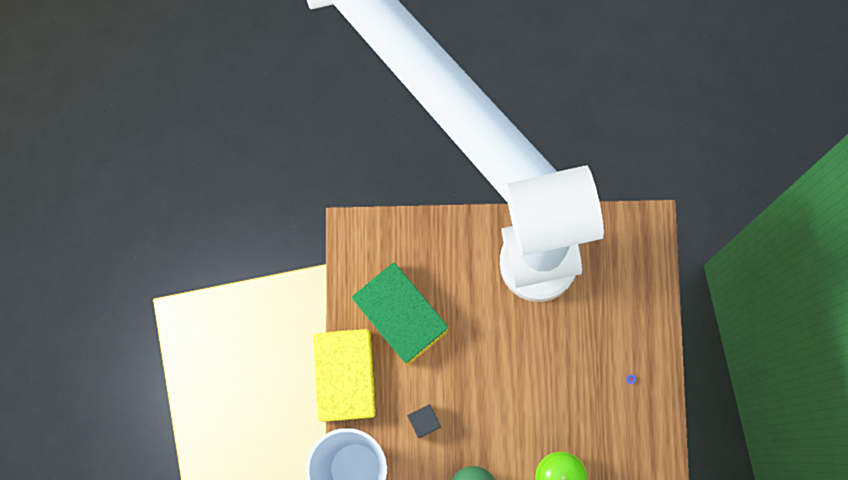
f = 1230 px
Question: Depth comparison between pixel <566, 248> and the sponge at pixel <400, 313>: which is farther?
Options: pixel <566, 248> | the sponge at pixel <400, 313>
Answer: the sponge at pixel <400, 313>

Question: need distance the sponge at pixel <400, 313> to pixel <574, 58>
Options: 3.7 ft | 7.3 ft
Answer: 3.7 ft

Question: Figure out whether the block at pixel <424, 421> or pixel <574, 58> is nearer the camera.
Options: pixel <574, 58> | the block at pixel <424, 421>
Answer: the block at pixel <424, 421>

Question: how far apart the block at pixel <424, 421> and pixel <566, 248>
Options: 0.6 ft | 1.0 ft
Answer: 1.0 ft

Question: Depth to pixel <0, 119>, please.
Options: 20.9 ft | 13.1 ft | 33.2 ft | 8.2 ft
Answer: 8.2 ft

Question: Please tell me the depth of pixel <376, 43> as seen from the camera.
Options: 8.5 ft | 16.9 ft | 2.1 ft | 4.3 ft
Answer: 4.3 ft

Question: Determine whether pixel <81, 463> or pixel <361, 0> is closer to the camera.
Options: pixel <81, 463> | pixel <361, 0>
Answer: pixel <361, 0>

